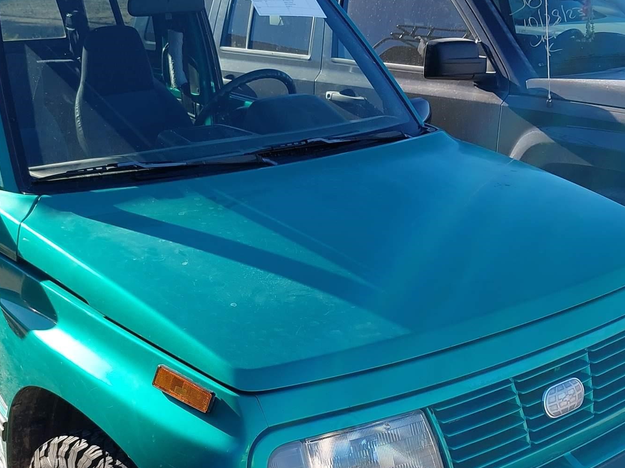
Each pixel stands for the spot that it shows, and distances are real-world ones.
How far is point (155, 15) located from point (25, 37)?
2.10ft

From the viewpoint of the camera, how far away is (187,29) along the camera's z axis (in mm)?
3649

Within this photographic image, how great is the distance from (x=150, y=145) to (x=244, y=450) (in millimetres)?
1306

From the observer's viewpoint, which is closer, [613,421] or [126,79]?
[613,421]

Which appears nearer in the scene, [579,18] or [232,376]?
[232,376]

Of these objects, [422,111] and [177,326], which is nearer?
[177,326]

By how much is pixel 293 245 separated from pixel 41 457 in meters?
0.90

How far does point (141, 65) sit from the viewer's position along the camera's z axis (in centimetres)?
321

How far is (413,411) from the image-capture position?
82.4 inches

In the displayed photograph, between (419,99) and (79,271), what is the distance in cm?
214

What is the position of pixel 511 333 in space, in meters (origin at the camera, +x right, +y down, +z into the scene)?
(0.47, 0.24, 2.28)

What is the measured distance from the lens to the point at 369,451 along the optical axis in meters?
2.06

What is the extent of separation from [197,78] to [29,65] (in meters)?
0.91

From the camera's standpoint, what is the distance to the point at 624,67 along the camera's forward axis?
544 centimetres

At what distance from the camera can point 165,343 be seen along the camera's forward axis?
209 cm

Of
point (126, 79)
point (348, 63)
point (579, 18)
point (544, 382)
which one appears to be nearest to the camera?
point (544, 382)

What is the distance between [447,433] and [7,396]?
131cm

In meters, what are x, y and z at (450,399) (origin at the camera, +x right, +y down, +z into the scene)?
(0.31, 0.38, 2.14)

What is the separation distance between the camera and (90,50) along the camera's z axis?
315 centimetres

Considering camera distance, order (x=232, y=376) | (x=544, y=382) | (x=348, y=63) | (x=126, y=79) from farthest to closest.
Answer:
(x=348, y=63) > (x=126, y=79) > (x=544, y=382) > (x=232, y=376)

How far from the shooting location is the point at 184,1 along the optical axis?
11.5 feet

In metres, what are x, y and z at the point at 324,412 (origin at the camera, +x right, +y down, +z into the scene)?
(0.02, 0.39, 2.00)

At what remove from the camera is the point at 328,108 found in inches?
134
